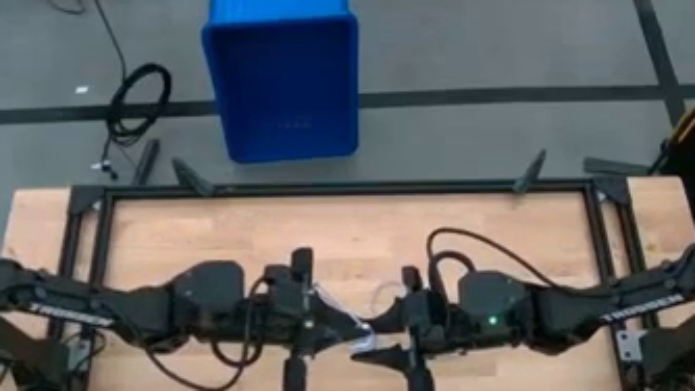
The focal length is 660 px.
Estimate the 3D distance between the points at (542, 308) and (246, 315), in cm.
35.6
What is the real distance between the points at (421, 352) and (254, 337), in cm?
20.9
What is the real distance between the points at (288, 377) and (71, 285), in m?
0.26
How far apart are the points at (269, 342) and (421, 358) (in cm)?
19.1
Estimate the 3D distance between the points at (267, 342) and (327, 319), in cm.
7.9
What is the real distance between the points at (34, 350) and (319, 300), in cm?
39.1
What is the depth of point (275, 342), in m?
0.81
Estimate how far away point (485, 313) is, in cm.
73.7
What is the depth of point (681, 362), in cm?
88.7
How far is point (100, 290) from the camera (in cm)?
75.2
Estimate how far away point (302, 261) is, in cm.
82.9
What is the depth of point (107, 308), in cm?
74.8
